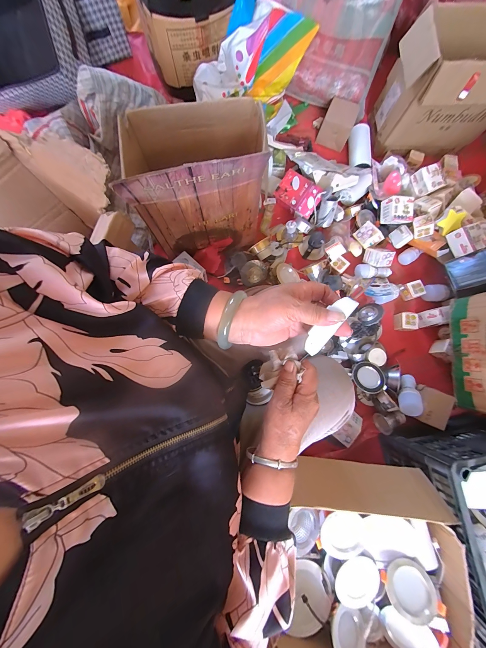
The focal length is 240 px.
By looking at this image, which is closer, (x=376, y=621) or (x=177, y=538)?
(x=177, y=538)

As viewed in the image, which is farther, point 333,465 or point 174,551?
point 333,465

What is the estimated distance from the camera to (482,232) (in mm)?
774

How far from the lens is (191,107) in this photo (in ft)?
1.943

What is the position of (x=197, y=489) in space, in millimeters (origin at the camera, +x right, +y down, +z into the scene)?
(-39, 143, 211)

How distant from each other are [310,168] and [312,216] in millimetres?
150

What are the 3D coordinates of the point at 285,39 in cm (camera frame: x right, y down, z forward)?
(14.8, -99.4, 85.5)

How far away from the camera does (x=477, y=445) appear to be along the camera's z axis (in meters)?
0.622

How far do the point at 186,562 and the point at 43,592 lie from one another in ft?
0.326

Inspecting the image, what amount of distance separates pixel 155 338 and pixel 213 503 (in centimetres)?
16.1

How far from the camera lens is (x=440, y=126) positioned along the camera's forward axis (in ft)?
2.856

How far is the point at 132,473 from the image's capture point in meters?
0.178

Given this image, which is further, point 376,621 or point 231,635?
point 376,621

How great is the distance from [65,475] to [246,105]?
2.526ft

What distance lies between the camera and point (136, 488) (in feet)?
0.576

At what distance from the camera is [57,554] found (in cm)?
12.9

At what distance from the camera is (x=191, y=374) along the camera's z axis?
25.3 centimetres

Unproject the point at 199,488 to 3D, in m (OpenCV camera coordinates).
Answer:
(-0.038, 0.143, 0.212)

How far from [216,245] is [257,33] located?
2.526 feet

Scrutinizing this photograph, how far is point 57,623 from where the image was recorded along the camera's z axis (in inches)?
4.67

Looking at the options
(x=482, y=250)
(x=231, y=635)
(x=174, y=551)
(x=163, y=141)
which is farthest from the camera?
(x=482, y=250)

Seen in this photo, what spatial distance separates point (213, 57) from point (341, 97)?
490 millimetres

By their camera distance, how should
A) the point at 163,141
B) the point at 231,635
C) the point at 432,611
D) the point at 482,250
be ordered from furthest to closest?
the point at 482,250 → the point at 163,141 → the point at 432,611 → the point at 231,635
